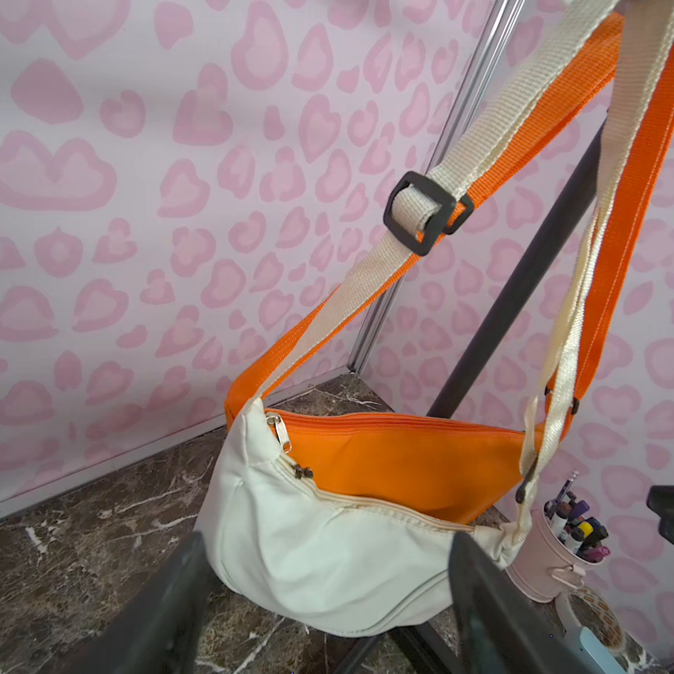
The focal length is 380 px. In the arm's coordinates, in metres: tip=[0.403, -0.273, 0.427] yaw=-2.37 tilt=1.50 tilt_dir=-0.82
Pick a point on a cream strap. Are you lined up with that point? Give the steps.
Cream strap: at (476, 150)
Where the gripper would land if lowered vertically: below the image
Error right in the image ~ 0.042 m
Error up in the image ~ 0.131 m
Image right, in the arm's axes = (cos(yaw), sin(yaw)) = (cos(-2.37), sin(-2.37)) = (-0.717, -0.697)
Image up, in the arm's axes = (-sin(yaw), cos(yaw)) = (0.697, -0.717)
Move = error right * image right + error up * image up = 0.042 * (-0.717, -0.697) + 0.131 * (0.697, -0.717) = (0.061, -0.123) m
Goal = tip + move = (0.403, -0.273) + (0.061, -0.123) = (0.464, -0.396) m
Length of the move = sqrt(0.061**2 + (-0.123)**2) = 0.137 m
Lined up (within 0.02 m)? 0.137 >= 0.02, so no
